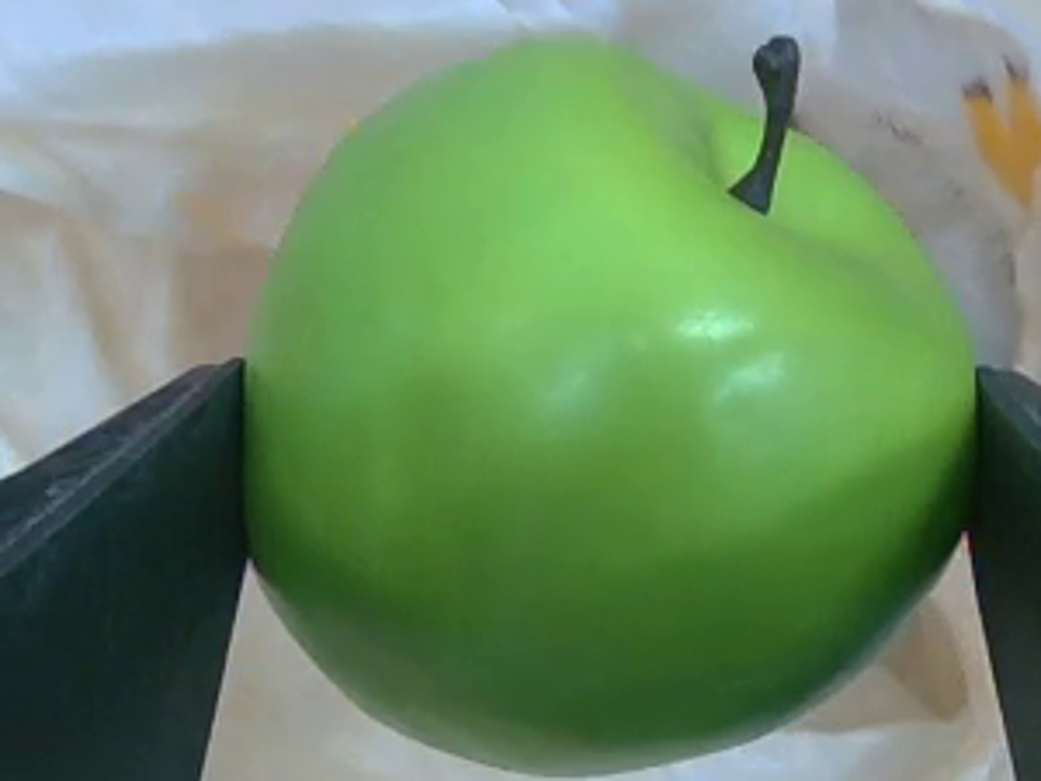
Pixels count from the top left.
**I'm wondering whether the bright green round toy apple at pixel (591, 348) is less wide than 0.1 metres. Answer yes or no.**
Yes.

